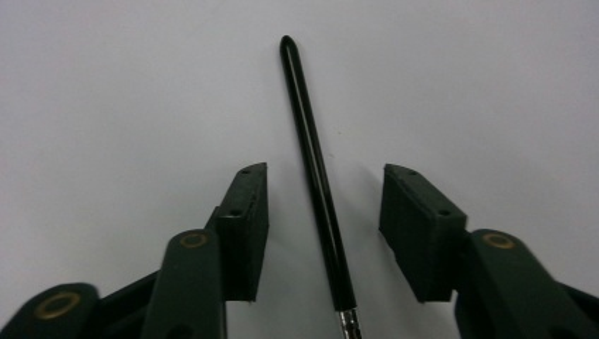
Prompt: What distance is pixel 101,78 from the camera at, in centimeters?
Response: 11.9 centimeters

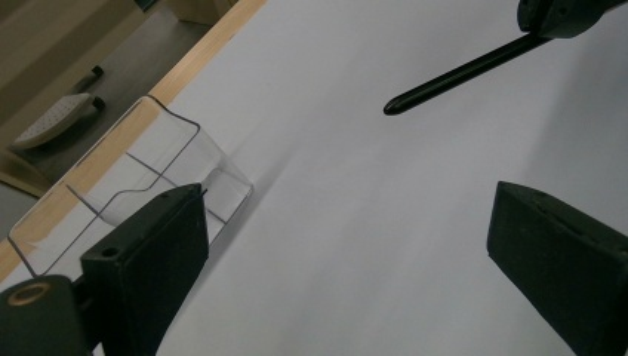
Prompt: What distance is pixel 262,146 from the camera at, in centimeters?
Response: 31.8 centimeters

